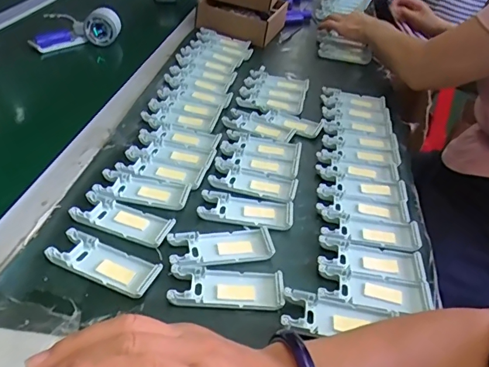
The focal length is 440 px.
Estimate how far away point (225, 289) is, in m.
0.400
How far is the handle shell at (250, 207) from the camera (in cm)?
49.5
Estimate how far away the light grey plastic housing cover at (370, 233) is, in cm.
47.3
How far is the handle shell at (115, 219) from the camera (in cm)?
46.0
